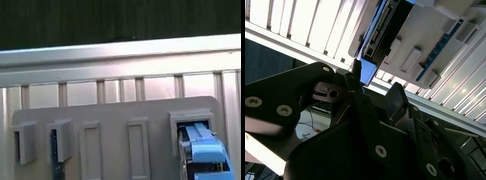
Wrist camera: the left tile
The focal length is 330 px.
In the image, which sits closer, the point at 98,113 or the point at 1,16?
the point at 98,113

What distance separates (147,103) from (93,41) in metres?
0.869

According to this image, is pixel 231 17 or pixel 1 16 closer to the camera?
pixel 231 17

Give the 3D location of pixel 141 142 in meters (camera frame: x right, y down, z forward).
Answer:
(0.020, 0.049, 0.321)

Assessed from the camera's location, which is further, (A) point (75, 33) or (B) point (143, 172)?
(A) point (75, 33)

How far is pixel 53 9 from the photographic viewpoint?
1.189m

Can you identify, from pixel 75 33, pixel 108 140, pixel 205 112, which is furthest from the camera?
pixel 75 33

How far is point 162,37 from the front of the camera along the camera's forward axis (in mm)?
1125

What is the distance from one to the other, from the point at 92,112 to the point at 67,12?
91.1 cm

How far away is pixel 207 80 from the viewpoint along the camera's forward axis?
32.3cm

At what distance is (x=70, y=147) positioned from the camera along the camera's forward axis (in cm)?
33.4

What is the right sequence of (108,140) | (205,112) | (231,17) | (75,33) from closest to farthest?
(205,112)
(108,140)
(231,17)
(75,33)

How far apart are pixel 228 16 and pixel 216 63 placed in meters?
0.841

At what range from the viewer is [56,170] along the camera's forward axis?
1.055 feet

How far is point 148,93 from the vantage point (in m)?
0.332

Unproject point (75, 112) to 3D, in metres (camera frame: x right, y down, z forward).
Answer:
(-0.043, 0.022, 0.337)

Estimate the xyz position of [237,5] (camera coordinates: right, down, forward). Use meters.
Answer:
(0.401, -0.290, 1.077)

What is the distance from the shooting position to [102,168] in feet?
1.088

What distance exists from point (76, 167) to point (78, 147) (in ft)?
0.068

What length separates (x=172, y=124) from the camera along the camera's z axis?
29.2 cm

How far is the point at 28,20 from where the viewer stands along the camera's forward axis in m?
1.206

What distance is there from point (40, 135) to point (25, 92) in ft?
0.155

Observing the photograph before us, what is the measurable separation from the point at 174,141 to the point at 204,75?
2.97 inches
